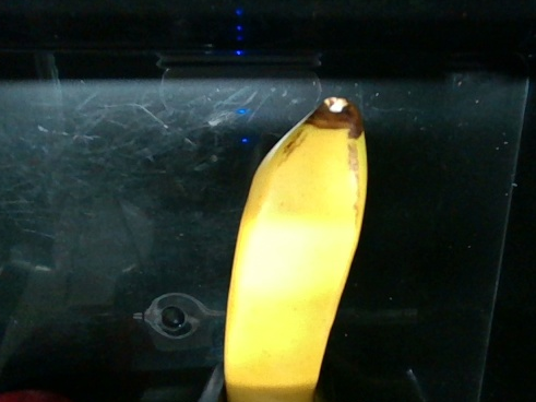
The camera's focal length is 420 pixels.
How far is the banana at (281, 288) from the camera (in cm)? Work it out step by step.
Real size ≈ 3.4 cm
Endpoints: (232, 278), (339, 301)
Apparent size = √((339 − 232)² + (301 − 278)²) = 109 px
Depth = focal length × real size / apparent size = 420 × 3.4 / 109 = 13.1 cm
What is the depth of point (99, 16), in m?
0.135
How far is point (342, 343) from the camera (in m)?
0.195
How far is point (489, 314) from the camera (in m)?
0.198
